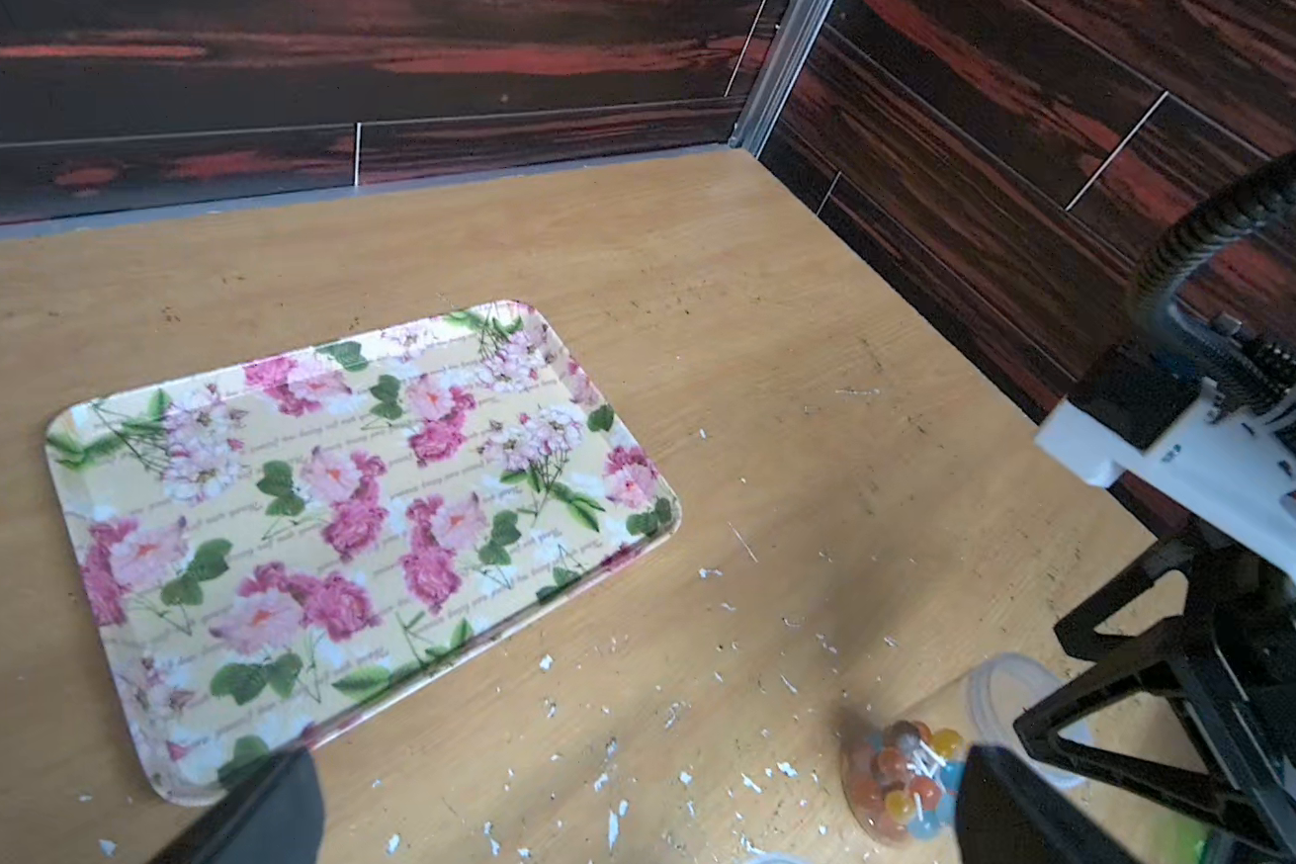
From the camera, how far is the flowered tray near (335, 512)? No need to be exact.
Along the camera's viewing axis, the flowered tray near (335, 512) is 36 centimetres out.
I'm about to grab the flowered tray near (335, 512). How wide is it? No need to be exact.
For the flowered tray near (335, 512), the width is 20 centimetres.
